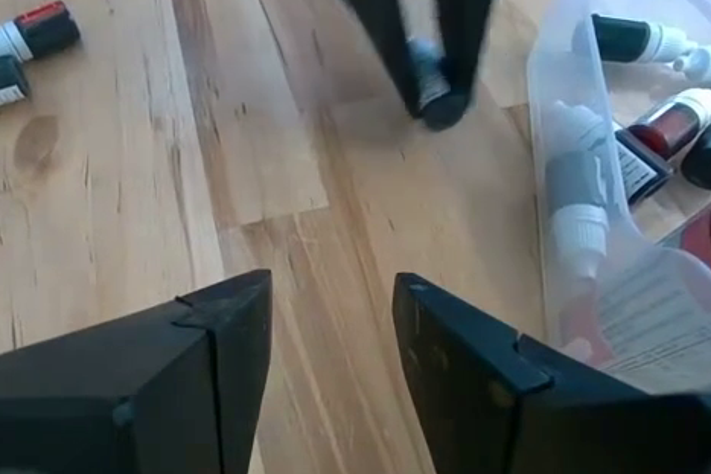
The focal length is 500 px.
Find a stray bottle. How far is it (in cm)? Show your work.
Location: (676, 119)
Opposite edges: (663, 102), (693, 139)
Span in the image = √((693 − 663)² + (139 − 102)²) = 48 px
Real span ≈ 1.7 cm
Depth = focal length × real span / span in the image = 500 × 1.7 / 48 = 17.7 cm
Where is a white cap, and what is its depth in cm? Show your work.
Location: (579, 221)
Opposite edges: (580, 204), (580, 278)
Span in the image = 278 − 204 = 74 px
Real span ≈ 2.5 cm
Depth = focal length × real span / span in the image = 500 × 2.5 / 74 = 16.9 cm
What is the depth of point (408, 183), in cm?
19.3
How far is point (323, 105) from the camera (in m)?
0.215
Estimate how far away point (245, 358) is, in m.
0.076
